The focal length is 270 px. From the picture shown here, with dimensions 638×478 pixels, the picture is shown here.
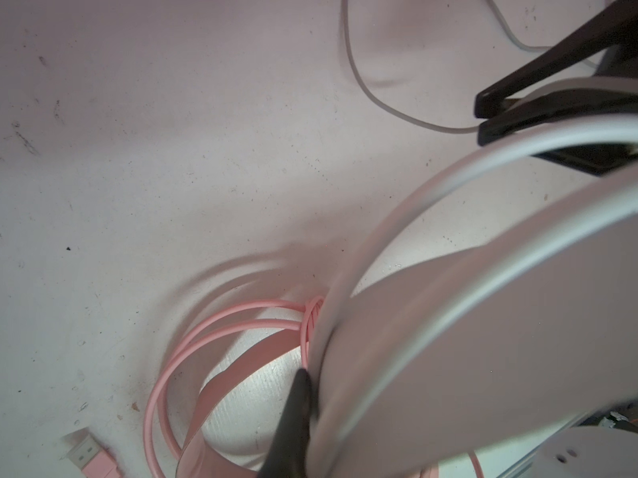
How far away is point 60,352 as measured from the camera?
0.20m

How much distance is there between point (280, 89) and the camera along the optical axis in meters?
0.23

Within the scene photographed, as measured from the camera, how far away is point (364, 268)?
0.08 meters

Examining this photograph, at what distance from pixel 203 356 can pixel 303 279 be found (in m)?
0.11

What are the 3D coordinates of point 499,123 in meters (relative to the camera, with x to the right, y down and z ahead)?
(0.099, -0.060, 0.148)

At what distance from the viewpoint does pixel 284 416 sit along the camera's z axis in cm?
7.2

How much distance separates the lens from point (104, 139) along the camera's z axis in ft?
0.63

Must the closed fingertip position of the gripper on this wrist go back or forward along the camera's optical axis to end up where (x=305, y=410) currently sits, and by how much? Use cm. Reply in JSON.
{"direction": "back", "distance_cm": 2.1}

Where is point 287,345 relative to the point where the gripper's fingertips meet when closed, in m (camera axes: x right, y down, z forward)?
(-0.021, 0.023, 0.100)

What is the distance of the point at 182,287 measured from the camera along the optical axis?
21.9 centimetres

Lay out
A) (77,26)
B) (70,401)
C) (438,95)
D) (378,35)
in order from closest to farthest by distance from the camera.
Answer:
(77,26), (70,401), (378,35), (438,95)

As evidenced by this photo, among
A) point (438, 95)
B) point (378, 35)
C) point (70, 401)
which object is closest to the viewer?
point (70, 401)

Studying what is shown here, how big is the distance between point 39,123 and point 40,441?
0.22 metres

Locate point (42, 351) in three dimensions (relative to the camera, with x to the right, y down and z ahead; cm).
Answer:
(-20.1, 7.7, 19.4)

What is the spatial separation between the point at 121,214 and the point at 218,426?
0.615ft

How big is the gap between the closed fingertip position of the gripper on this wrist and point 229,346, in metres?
0.17

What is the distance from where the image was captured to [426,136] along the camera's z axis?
0.28 meters

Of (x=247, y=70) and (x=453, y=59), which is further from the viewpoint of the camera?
(x=453, y=59)

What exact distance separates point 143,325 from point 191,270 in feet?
0.18

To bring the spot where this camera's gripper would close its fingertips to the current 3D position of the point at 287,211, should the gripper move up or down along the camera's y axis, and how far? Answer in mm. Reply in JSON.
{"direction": "up", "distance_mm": 72}

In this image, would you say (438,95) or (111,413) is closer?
(111,413)

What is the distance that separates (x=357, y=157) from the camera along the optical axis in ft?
0.84

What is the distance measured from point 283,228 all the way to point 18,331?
20.1 cm

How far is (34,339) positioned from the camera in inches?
7.54

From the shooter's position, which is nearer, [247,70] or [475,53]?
[247,70]

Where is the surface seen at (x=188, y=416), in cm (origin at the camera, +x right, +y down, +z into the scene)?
(-11.3, 14.3, 23.1)

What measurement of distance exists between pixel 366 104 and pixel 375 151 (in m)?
0.04
